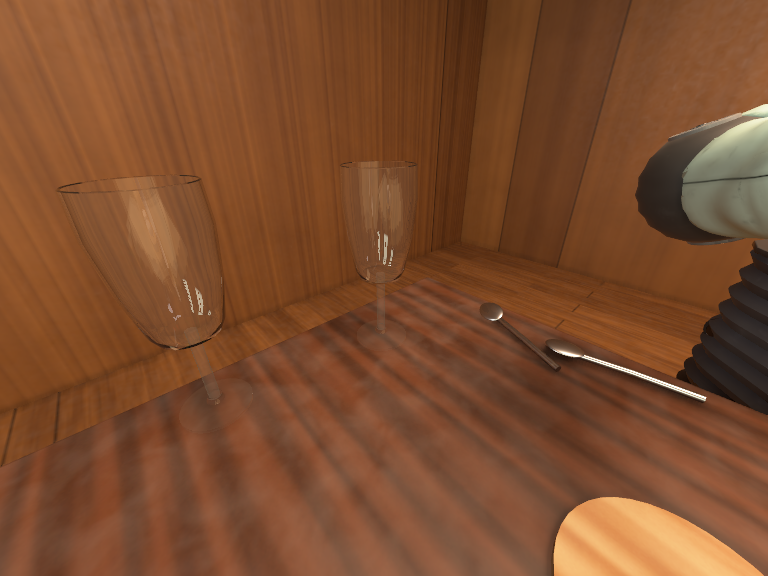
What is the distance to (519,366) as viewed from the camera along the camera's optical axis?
1.380 ft

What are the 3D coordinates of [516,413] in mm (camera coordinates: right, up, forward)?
(155, -147, 351)

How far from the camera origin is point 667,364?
60.72 inches

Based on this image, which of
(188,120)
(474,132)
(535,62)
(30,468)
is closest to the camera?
(30,468)

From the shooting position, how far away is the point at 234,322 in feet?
6.171

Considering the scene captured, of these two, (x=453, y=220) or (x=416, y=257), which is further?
(x=453, y=220)

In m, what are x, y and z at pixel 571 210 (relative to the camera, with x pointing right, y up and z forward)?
(1.508, 0.623, 2.413)

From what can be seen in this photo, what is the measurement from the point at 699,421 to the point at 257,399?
51.5 centimetres

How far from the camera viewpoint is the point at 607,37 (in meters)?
1.949

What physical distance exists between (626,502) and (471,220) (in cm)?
308.0

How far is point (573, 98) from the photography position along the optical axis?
2.179 metres

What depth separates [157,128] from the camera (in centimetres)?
133.7

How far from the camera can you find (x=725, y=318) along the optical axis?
0.570 m

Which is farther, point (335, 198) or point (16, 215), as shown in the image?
point (335, 198)

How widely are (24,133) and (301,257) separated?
1.261 m

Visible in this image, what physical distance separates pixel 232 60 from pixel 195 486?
1803mm

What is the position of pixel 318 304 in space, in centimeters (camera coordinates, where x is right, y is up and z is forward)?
(-46.2, -11.6, 211.7)

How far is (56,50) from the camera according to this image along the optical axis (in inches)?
42.74

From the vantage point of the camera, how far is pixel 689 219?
8.60 inches

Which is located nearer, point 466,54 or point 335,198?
point 335,198

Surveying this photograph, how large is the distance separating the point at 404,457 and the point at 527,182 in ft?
9.228

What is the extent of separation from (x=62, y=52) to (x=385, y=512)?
1.786 m

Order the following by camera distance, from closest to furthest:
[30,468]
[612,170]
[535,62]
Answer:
[30,468], [612,170], [535,62]
